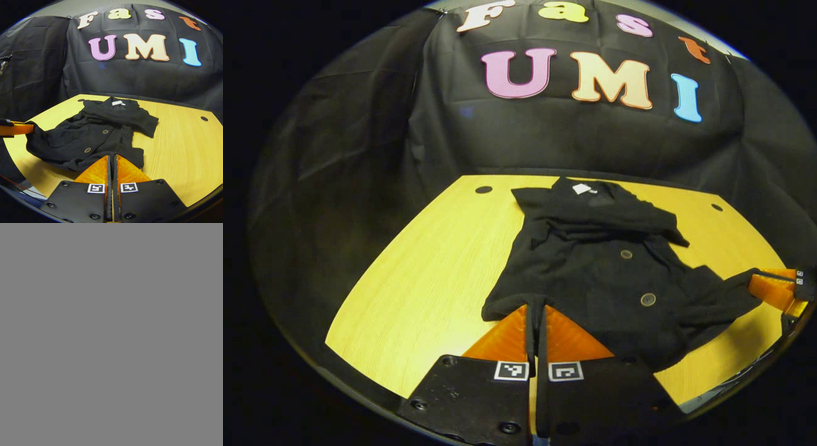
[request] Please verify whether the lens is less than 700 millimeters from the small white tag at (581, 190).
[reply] yes
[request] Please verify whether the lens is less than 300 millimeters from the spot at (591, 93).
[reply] no
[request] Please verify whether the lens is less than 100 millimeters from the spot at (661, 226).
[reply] no
